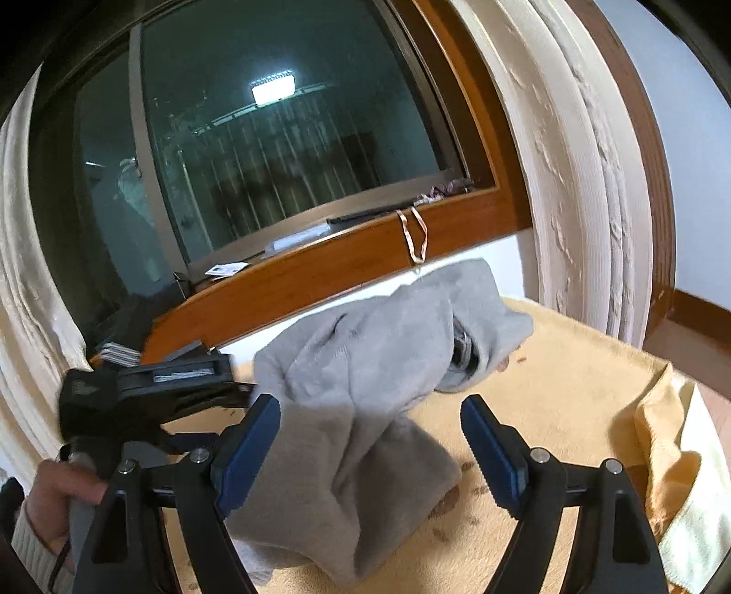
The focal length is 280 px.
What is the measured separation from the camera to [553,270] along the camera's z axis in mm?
564

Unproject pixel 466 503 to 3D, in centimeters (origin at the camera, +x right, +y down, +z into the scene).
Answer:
(6.7, 12.5, 15.7)

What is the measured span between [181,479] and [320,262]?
46.7 centimetres

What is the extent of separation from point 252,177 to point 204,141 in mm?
164

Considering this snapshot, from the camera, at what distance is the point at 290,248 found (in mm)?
493

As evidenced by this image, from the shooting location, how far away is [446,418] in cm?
24.1

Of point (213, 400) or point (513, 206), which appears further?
point (513, 206)

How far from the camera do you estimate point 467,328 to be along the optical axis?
0.828 feet

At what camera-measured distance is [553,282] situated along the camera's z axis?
0.577 metres

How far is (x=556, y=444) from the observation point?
0.164m

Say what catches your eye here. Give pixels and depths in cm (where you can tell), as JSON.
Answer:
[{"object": "wooden window sill", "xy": [320, 293]}, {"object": "garment", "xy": [379, 375], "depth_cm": 23.5}, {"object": "rubber band", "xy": [414, 238]}]

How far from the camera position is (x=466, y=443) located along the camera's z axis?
20.6cm

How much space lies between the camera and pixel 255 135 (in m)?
0.503

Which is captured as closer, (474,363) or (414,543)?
(414,543)

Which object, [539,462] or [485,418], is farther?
[485,418]

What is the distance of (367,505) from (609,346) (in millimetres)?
277

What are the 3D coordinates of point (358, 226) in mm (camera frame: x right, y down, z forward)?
(-19, -172, 490)

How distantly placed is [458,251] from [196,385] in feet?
1.746
